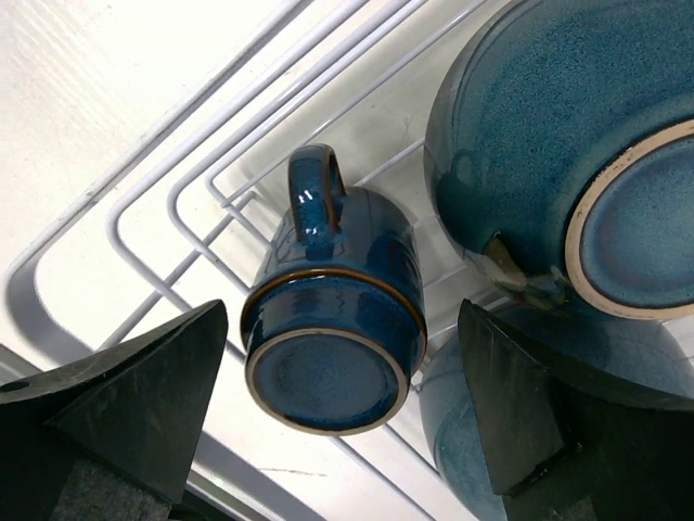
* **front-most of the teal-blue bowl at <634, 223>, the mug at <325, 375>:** teal-blue bowl
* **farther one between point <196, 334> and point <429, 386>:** point <429, 386>
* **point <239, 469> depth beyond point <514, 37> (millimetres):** 218
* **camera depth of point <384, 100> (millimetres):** 186
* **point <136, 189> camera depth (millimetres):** 212
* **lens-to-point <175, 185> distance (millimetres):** 214
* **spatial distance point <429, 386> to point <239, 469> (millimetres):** 187
